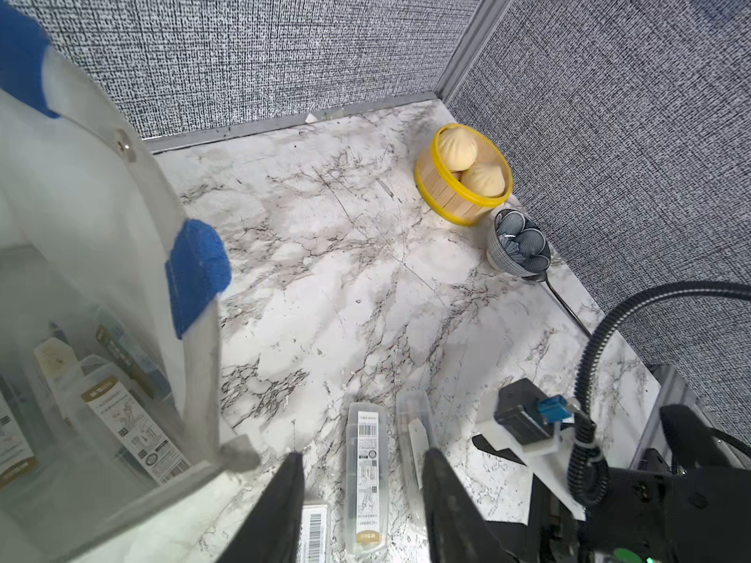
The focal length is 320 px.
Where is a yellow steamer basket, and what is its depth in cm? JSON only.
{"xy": [456, 204], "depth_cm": 51.5}
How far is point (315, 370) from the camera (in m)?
0.356
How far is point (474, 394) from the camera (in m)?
0.427
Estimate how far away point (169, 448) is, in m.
0.269
